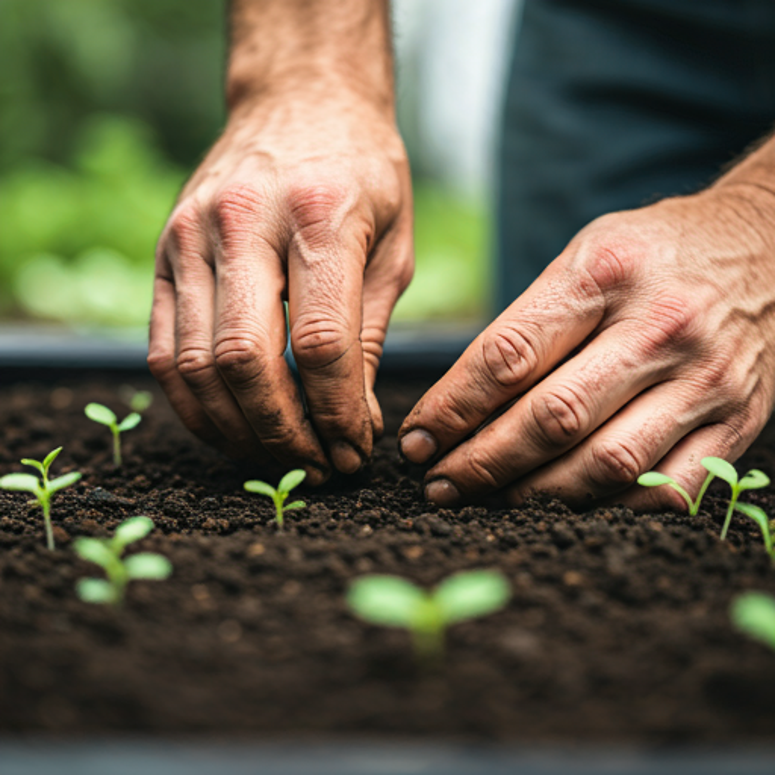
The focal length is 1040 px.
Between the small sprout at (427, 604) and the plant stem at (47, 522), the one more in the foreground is the small sprout.
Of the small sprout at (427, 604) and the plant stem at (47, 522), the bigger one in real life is the small sprout.
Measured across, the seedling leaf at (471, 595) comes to 11 millimetres.
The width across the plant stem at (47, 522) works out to 2 millimetres.
